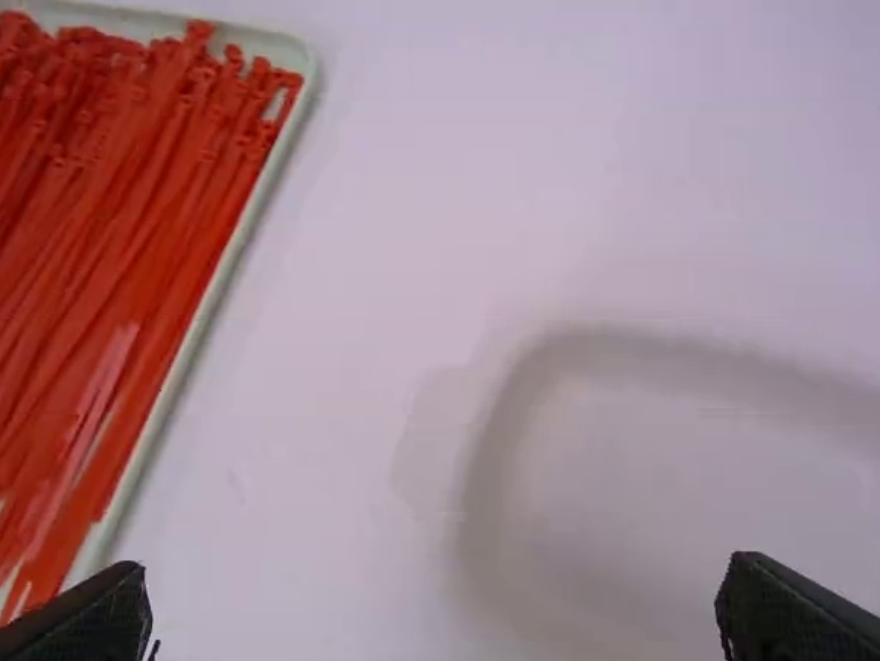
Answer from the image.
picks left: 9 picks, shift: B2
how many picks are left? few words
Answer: 9 picks
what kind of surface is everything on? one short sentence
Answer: It's a plain, pale surface with a slight lilac tint.
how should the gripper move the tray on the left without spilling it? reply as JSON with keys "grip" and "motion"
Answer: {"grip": "hold it firmly by the rim", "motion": "keep it level and move slowly so the loose strips stay in"}
does the white dish near (676, 488) fall within 0.091 metres of gripper tips
Return a boolean.
Answer: false
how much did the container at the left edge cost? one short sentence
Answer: I can't tell its price from the photo.
